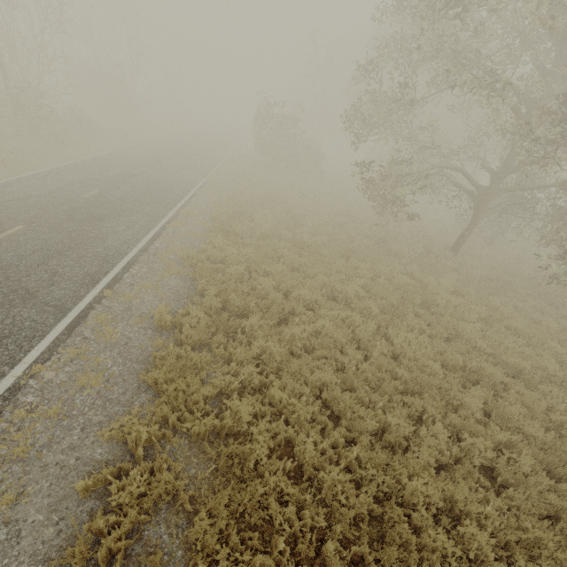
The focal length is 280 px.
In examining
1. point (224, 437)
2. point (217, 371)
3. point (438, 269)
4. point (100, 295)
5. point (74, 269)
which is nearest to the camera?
point (224, 437)

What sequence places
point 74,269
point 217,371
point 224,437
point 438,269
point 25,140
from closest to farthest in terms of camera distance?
point 224,437
point 217,371
point 74,269
point 438,269
point 25,140

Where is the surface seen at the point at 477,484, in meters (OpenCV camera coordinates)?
(3.61, 3.73, 5.27)

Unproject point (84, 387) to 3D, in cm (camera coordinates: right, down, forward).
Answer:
(-380, 199, 541)

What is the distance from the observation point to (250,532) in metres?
4.02

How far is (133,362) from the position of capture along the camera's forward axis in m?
6.08

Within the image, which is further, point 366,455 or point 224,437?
point 224,437

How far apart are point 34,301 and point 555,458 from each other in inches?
465

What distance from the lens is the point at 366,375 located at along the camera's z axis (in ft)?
22.8

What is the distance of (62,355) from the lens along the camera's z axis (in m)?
5.86

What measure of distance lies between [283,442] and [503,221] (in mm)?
19996

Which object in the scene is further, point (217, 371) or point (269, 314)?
point (269, 314)

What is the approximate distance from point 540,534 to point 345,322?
5.47 metres

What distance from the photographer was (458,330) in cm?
900

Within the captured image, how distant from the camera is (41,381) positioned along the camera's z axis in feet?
17.4

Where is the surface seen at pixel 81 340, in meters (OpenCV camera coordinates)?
(-4.48, 1.26, 6.27)

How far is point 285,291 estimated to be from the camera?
9.56 m

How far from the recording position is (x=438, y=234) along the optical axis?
709 inches

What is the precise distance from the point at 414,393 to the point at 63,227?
12.1 m
